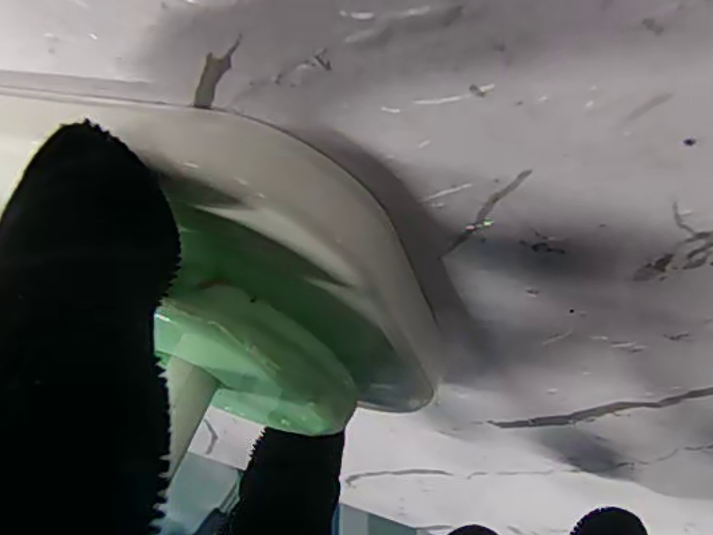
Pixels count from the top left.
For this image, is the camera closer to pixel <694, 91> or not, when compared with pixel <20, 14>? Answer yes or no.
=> Yes
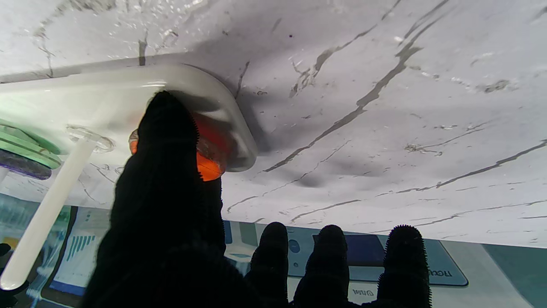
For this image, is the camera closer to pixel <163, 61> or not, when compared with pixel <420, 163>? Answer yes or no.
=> Yes
